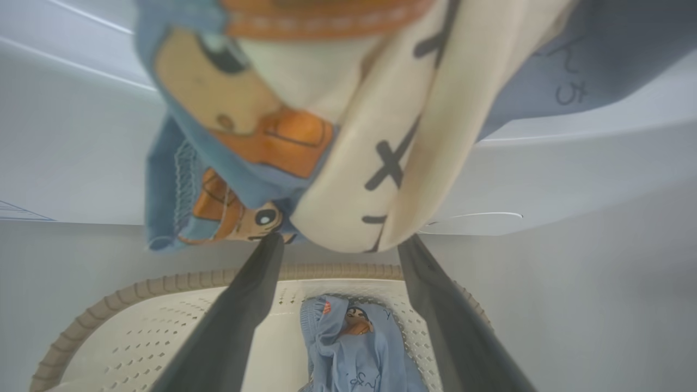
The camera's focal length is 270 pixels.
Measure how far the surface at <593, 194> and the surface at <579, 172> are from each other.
70 mm
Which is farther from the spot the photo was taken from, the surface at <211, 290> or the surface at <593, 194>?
the surface at <593, 194>
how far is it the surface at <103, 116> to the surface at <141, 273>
227 mm
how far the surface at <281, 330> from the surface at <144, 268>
156 mm
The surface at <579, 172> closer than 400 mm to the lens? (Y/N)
Y
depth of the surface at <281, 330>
285 mm
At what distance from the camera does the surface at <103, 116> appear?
105 mm
